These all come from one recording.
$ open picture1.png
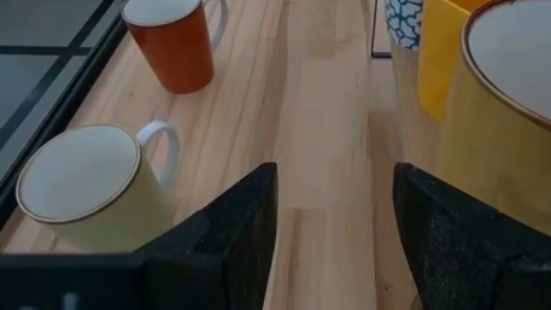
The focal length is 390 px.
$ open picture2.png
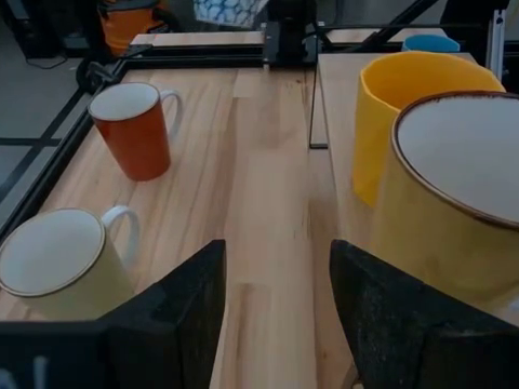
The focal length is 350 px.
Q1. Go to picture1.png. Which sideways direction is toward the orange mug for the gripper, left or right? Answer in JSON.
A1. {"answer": "left"}

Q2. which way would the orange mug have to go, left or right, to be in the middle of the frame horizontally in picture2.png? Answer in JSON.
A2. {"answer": "right"}

